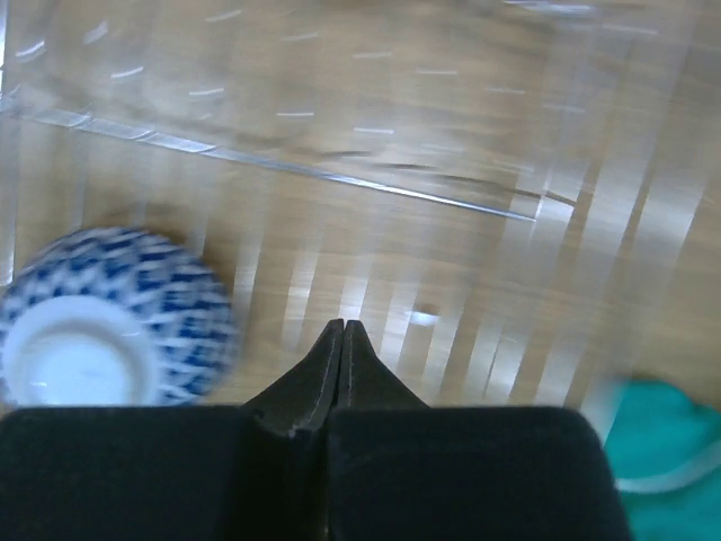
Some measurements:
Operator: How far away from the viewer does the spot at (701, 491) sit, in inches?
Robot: Somewhere near 11.8 inches.
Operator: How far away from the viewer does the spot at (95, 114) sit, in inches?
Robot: Somewhere near 9.2 inches.
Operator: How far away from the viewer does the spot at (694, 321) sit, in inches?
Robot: Somewhere near 12.5 inches.
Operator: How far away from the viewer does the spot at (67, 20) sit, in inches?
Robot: Somewhere near 8.8 inches.
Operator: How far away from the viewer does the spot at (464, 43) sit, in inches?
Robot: Somewhere near 9.9 inches.
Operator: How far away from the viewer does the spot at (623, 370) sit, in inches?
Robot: Somewhere near 12.6 inches.
